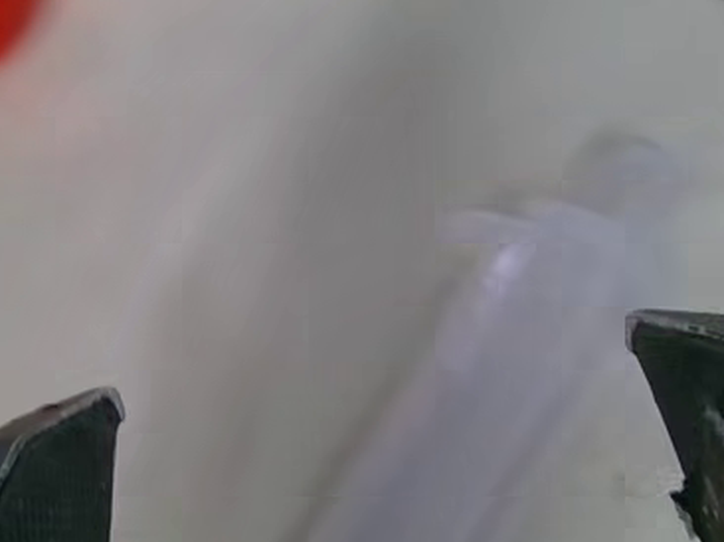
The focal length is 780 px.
range to the spot at pixel (390, 99):
180 mm
distance from camera to the spot at pixel (167, 317):
162 mm
far object the spot at pixel (305, 501) vs the spot at pixel (303, 88):
The spot at pixel (303, 88)
